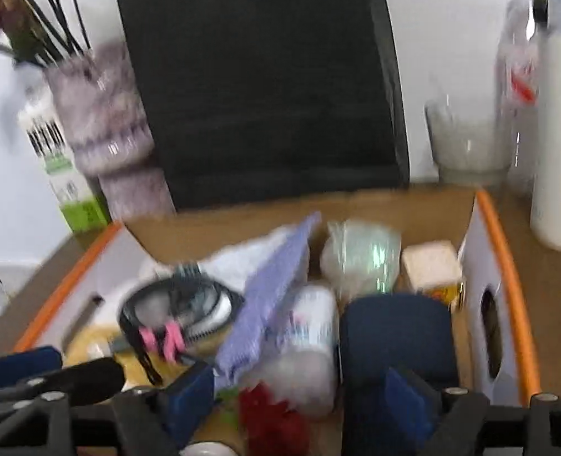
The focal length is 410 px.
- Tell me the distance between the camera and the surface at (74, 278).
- About 31.2 centimeters from the camera.
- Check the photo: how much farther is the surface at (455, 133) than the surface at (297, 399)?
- Estimated 12.8 centimeters.
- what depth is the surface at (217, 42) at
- Maybe 34.5 centimeters.
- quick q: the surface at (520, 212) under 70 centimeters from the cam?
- Yes.
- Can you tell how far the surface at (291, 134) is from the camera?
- About 37.1 centimeters.
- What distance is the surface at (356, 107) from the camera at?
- 33.3 centimeters or so.
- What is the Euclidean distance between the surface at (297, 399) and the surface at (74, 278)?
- About 21.2 centimeters, straight-line.
